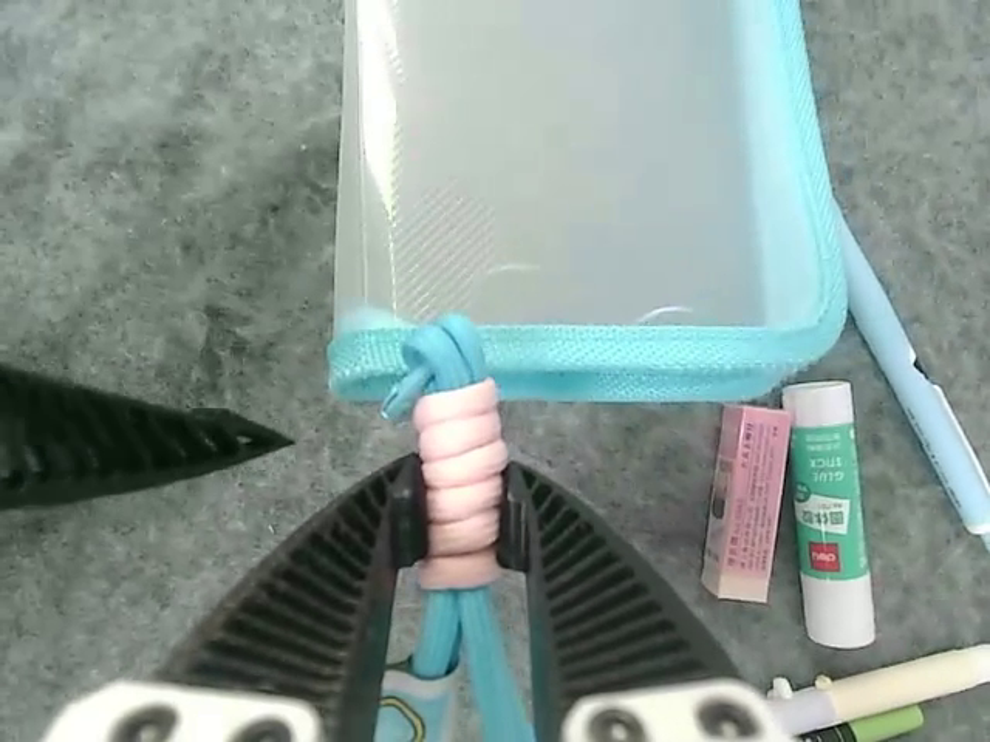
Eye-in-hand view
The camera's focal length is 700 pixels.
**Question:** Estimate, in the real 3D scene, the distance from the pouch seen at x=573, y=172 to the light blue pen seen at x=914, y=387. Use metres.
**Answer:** around 0.128 m

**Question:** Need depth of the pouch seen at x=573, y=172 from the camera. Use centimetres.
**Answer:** around 21.7 cm

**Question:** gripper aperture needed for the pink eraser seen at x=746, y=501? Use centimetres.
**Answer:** around 2.1 cm

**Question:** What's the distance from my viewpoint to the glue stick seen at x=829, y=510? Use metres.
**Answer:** around 0.213 m

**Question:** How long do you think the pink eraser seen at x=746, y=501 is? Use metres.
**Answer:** around 0.058 m

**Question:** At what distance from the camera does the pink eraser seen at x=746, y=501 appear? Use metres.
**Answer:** around 0.211 m

